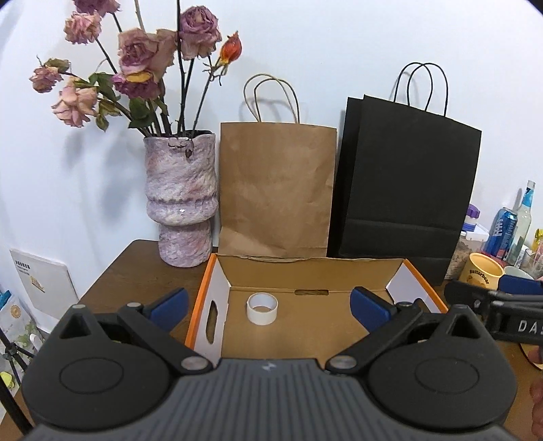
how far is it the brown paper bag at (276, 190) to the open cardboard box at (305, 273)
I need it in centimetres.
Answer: 14.9
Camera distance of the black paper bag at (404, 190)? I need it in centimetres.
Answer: 37.8
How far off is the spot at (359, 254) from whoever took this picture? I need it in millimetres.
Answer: 422
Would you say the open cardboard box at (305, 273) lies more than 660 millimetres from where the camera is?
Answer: no
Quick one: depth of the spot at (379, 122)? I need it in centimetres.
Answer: 34.4
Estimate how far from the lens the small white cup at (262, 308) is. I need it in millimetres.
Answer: 359
